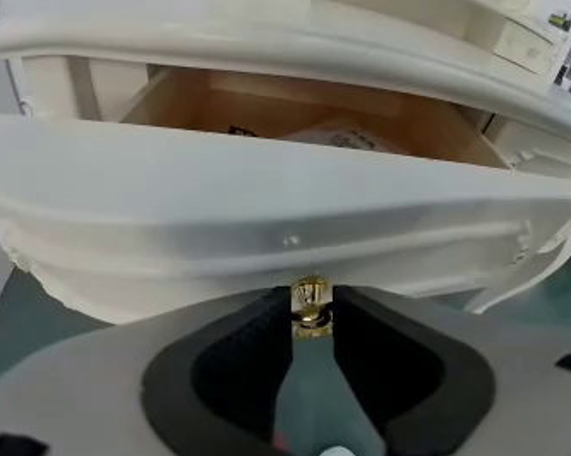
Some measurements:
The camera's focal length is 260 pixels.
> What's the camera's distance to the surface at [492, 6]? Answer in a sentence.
Its depth is about 26.1 centimeters.
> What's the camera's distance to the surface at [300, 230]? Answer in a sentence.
Its depth is about 10.5 centimeters.
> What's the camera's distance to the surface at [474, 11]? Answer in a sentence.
Its depth is about 33.7 centimeters.
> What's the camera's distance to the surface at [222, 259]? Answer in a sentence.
Its depth is about 11.0 centimeters.
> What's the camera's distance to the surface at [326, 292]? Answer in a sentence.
Its depth is about 10.8 centimeters.
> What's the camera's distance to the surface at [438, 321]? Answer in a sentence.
Its depth is about 7.1 centimeters.
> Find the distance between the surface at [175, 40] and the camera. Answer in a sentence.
The depth is 11.7 centimeters.
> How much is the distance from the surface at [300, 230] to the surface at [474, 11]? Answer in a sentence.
It comes to 64.0 centimeters.
